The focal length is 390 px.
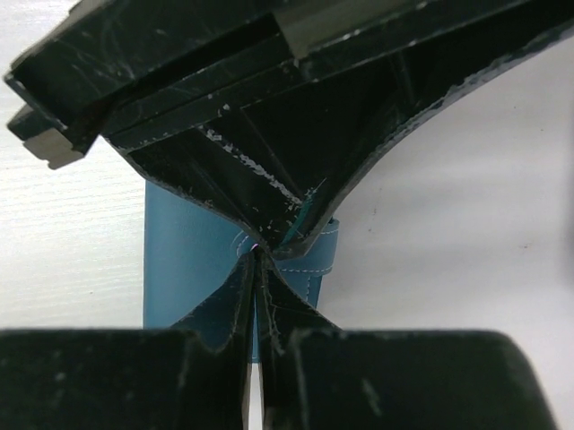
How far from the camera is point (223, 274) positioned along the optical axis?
0.500 ft

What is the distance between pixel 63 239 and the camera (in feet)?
0.535

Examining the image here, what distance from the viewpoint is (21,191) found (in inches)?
6.11

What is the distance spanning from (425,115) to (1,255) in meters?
0.179

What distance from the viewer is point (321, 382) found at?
32mm

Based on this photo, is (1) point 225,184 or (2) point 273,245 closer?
(1) point 225,184

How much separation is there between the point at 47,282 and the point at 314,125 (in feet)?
0.483

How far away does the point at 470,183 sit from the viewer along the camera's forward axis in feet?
0.596

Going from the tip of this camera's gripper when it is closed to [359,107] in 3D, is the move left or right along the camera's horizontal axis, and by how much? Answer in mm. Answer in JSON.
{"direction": "right", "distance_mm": 29}

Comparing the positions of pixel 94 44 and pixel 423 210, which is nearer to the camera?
pixel 94 44

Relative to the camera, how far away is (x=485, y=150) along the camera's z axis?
178 millimetres

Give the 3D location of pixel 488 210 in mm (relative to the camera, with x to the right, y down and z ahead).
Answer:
(93, -2, 187)

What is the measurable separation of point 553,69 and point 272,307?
0.164m

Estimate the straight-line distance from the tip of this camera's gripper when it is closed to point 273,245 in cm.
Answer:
1.8

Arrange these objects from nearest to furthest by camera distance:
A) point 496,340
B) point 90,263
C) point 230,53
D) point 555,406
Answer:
point 496,340
point 230,53
point 90,263
point 555,406

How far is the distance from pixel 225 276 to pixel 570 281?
0.175m

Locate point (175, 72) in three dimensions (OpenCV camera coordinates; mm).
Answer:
(-20, -26, 68)

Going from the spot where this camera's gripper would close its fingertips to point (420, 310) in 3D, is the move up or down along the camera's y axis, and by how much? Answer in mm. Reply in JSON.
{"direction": "down", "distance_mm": 30}

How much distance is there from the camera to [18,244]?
16.1 cm

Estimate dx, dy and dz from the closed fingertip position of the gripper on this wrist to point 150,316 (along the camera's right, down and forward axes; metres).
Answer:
(-0.046, 0.026, 0.013)

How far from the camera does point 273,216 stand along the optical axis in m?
0.122

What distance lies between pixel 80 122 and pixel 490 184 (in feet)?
0.576

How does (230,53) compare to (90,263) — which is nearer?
(230,53)

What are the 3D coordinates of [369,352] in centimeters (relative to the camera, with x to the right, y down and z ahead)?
(0.7, 1.2, 3.4)

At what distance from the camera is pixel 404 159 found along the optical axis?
0.572 feet

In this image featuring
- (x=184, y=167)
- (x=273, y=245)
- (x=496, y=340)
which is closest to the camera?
(x=496, y=340)

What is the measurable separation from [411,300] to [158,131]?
0.518ft
